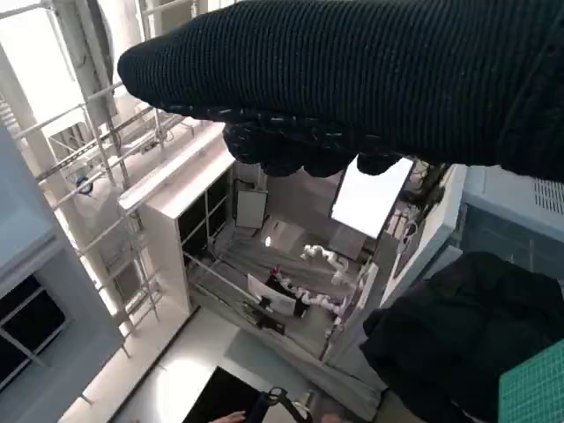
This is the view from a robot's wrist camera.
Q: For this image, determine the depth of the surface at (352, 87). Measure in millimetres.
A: 65 mm
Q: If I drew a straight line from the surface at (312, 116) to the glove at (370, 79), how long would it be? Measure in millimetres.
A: 13 mm
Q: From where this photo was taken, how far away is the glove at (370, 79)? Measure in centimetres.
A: 6.3 cm
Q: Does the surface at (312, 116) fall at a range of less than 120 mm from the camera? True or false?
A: true
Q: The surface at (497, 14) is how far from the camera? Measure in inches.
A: 2.1 in
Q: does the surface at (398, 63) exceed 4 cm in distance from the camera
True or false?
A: true
